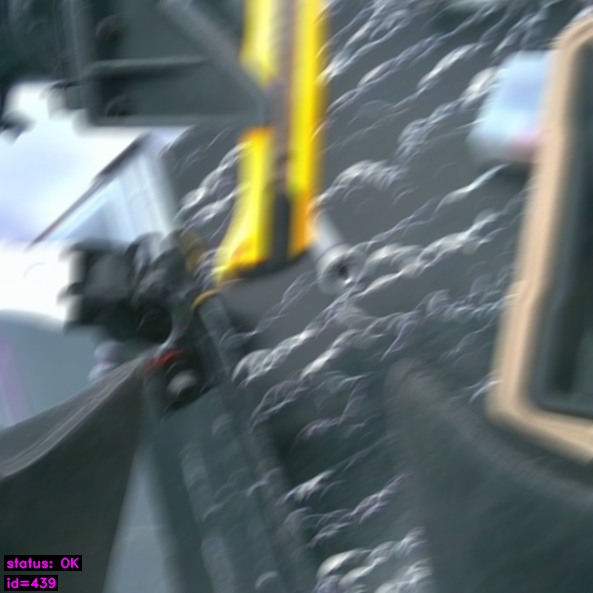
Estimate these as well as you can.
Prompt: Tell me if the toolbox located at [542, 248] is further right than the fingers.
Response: yes

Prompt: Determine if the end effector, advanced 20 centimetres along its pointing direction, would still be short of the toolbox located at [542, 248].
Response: no

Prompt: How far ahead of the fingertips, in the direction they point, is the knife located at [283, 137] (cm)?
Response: 9.2 centimetres

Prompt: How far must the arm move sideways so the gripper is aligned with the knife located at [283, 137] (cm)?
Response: 0.6 centimetres right

